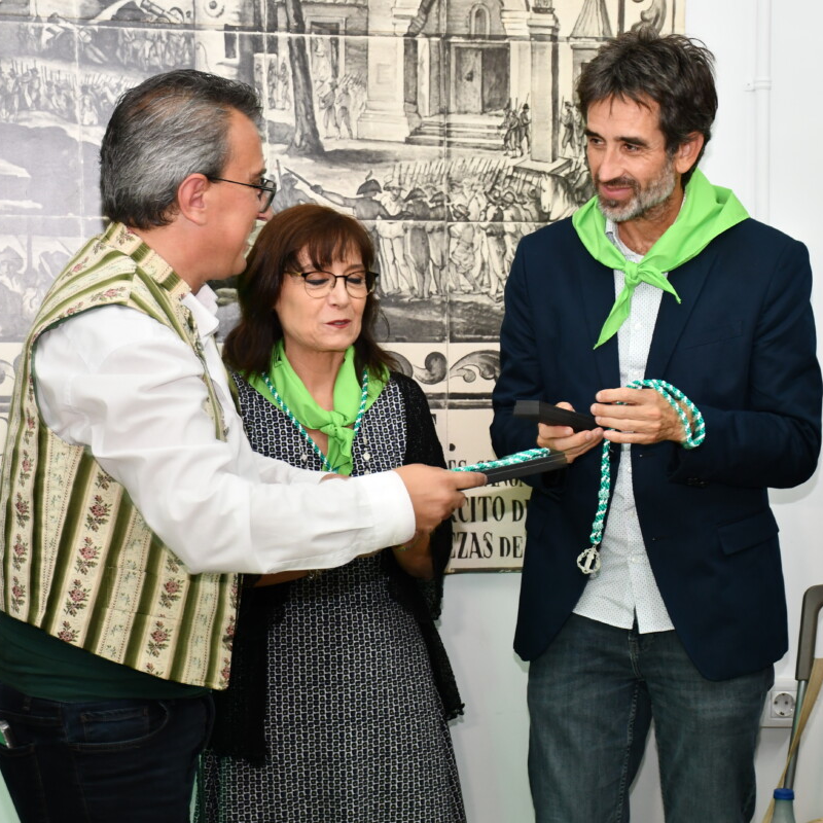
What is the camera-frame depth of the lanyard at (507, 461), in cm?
295.0
